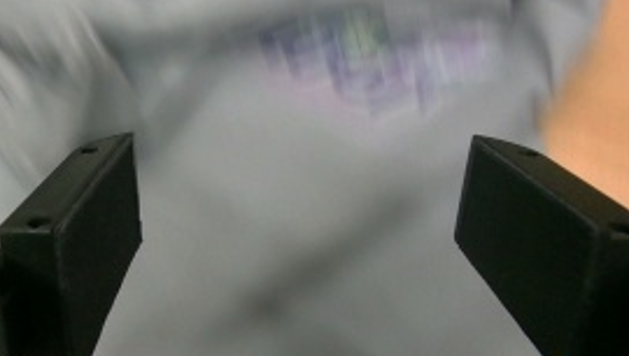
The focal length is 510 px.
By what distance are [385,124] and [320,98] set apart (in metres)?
0.03

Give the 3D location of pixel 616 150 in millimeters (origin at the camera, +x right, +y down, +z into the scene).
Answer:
(106, -10, 194)

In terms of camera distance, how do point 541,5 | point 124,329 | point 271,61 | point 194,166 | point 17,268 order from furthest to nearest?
point 541,5, point 271,61, point 194,166, point 124,329, point 17,268

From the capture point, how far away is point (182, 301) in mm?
151

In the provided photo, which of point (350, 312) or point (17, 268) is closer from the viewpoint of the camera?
point (17, 268)

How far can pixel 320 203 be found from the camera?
0.17m

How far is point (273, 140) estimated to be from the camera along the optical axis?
17.7 cm

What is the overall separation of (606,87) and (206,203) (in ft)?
0.52

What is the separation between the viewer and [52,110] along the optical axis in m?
0.17

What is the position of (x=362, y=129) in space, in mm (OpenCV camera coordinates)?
(16, -18, 183)

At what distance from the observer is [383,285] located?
0.532 feet

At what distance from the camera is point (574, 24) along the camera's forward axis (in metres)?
0.22

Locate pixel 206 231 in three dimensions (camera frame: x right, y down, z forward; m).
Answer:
(-0.035, 0.017, 0.161)

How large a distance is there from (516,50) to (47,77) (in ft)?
0.60

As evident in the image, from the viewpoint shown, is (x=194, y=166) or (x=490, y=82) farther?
(x=490, y=82)

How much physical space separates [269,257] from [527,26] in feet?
0.47

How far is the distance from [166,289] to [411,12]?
0.14 m

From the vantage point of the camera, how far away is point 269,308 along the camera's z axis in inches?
6.07

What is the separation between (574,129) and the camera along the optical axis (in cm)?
19.6

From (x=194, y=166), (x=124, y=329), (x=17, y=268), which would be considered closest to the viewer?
(x=17, y=268)

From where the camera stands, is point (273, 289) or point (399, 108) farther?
point (399, 108)

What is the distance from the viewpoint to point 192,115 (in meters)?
0.18

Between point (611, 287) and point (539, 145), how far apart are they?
0.13 meters
